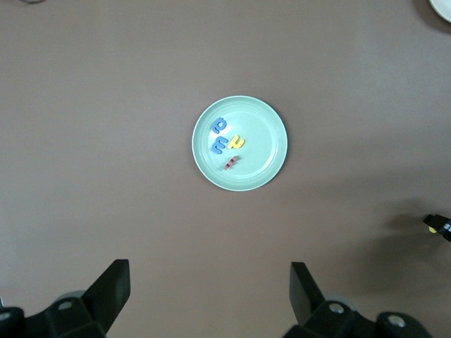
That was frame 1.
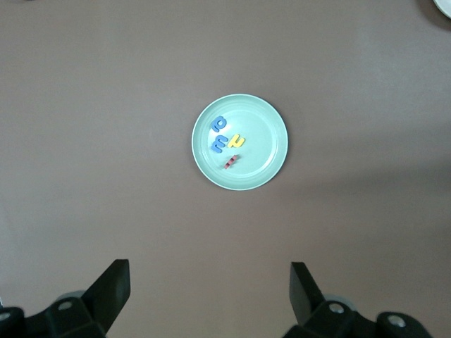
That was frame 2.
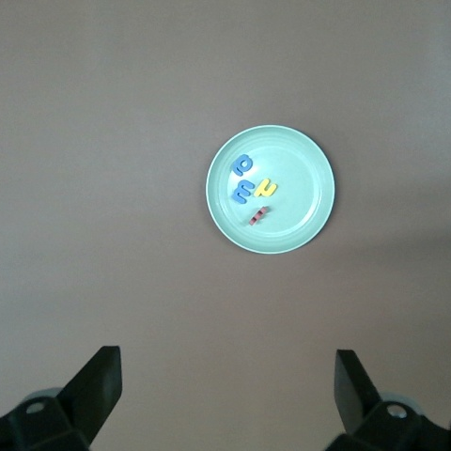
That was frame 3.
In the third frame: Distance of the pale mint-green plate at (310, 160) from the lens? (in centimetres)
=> 56.5 cm
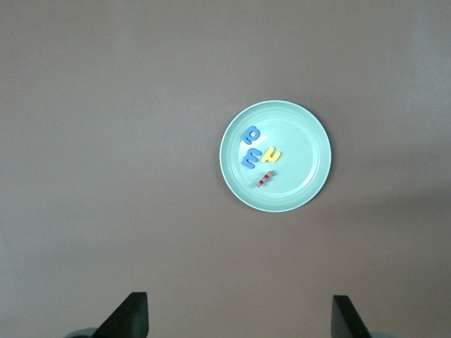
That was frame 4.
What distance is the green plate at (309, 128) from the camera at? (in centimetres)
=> 55.8 cm
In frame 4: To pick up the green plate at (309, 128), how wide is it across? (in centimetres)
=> 20.0 cm
